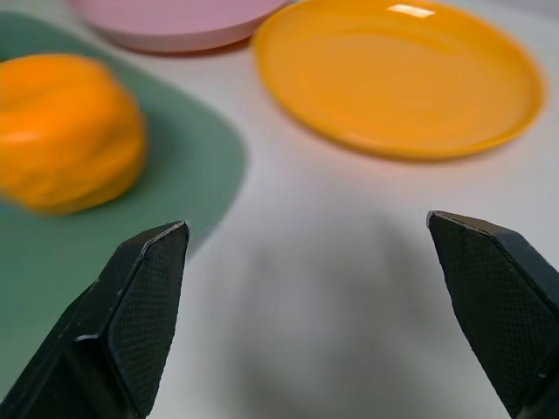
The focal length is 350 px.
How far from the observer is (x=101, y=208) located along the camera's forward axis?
0.581 feet

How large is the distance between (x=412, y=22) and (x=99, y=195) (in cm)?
29.2

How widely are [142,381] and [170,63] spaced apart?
25.7 cm

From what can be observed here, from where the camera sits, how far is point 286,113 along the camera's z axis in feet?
0.768

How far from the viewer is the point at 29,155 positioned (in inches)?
5.07

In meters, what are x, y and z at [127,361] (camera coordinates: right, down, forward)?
(-0.026, 0.027, 0.061)

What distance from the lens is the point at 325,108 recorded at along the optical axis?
236mm

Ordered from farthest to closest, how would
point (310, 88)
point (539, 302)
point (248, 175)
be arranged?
point (310, 88)
point (248, 175)
point (539, 302)

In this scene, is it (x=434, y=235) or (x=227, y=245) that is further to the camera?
(x=227, y=245)

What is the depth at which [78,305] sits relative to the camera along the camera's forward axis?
0.062 meters

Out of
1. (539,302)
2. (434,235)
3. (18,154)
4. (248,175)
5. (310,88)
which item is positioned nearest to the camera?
(539,302)

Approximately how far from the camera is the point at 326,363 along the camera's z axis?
0.452 feet

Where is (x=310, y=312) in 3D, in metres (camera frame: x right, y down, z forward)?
(0.016, 0.045, 0.152)

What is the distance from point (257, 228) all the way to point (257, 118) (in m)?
0.089

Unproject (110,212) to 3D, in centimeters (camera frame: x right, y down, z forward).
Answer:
(-8.4, 0.2, 17.6)

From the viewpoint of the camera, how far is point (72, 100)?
0.139m

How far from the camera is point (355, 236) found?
0.578 feet

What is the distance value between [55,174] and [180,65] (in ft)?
0.548

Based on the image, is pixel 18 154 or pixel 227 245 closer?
pixel 18 154

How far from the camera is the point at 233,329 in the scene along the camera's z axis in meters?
0.146

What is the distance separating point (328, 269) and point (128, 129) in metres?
0.113

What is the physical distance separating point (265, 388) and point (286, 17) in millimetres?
269

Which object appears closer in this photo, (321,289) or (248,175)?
(321,289)
